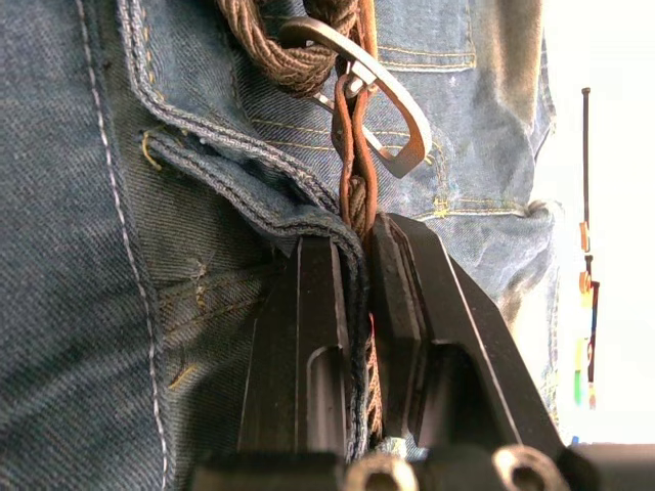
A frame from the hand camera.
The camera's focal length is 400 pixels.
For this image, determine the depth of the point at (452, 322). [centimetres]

6.2 cm

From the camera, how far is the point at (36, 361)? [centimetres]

7.1 cm

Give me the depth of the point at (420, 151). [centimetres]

9.4 cm

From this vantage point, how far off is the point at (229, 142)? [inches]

3.2 in

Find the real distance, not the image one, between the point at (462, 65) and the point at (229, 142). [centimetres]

19.4 cm

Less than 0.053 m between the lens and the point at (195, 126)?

no

